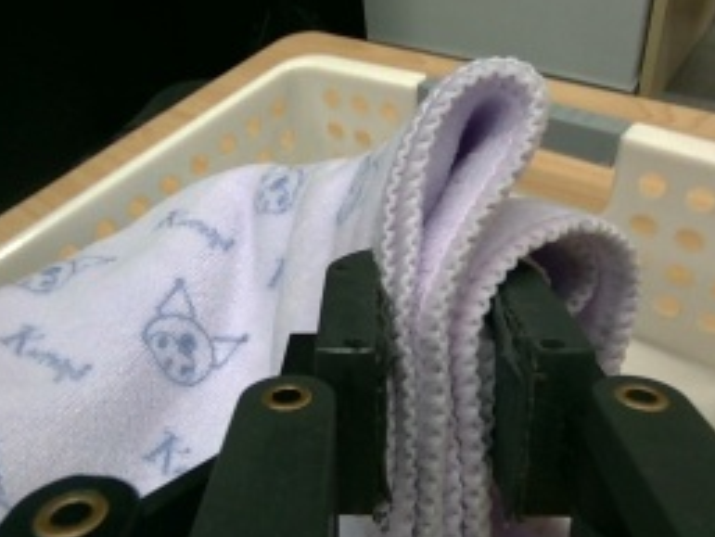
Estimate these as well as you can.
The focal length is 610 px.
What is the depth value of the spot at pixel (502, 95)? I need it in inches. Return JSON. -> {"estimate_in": 3.8}
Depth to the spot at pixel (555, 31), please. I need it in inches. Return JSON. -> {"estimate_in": 50.2}
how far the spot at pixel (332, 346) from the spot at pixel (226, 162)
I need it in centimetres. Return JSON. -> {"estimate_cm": 18.7}
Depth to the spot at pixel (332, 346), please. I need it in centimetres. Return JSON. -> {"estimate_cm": 7.5}
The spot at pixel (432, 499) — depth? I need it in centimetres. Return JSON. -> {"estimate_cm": 8.7}
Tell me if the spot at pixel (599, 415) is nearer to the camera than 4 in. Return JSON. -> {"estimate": true}
